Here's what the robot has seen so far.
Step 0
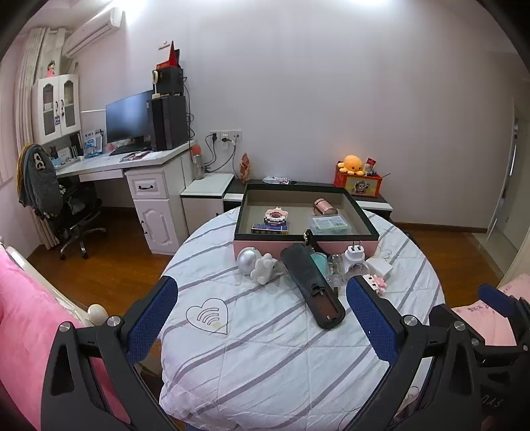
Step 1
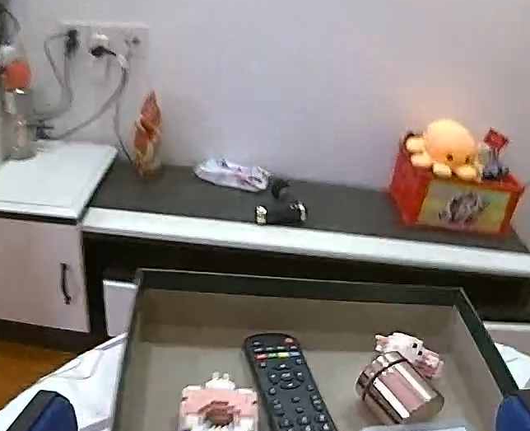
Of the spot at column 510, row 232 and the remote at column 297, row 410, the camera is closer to the remote at column 297, row 410.
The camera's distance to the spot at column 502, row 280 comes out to 1237 mm.
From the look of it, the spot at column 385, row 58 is 1328 mm from the camera.
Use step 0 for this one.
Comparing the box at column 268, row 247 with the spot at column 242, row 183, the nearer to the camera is the box at column 268, row 247.
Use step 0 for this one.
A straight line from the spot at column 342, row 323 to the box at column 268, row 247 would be 185 mm long.
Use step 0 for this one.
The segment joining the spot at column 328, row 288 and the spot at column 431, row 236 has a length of 2164 mm.
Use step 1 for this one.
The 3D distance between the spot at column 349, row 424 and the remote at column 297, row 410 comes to 47 mm.
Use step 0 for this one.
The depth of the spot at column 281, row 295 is 308 mm.
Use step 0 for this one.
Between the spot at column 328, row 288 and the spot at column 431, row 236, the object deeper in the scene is the spot at column 431, row 236.
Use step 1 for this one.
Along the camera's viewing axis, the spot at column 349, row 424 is 351 mm out.
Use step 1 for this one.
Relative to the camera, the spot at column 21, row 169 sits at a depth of 1229 mm.
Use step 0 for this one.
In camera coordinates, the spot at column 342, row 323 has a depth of 258 mm.
